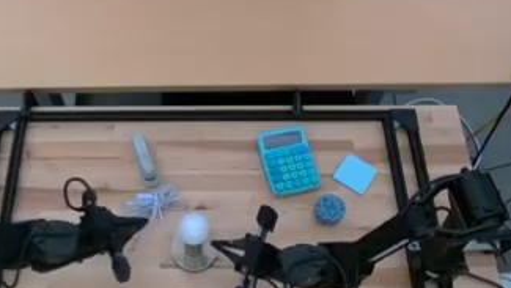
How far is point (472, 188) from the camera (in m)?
0.68
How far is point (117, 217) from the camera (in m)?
0.93
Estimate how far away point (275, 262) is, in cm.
87.6
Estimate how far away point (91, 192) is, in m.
0.93
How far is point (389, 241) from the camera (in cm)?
74.7
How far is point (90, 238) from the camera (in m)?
0.86
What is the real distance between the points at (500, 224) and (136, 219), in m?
0.59
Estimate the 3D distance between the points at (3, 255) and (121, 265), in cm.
19.5
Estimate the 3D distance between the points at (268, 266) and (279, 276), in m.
0.03
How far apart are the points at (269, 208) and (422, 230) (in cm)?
27.6
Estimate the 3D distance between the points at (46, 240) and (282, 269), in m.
0.40
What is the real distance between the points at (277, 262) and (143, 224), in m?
0.26
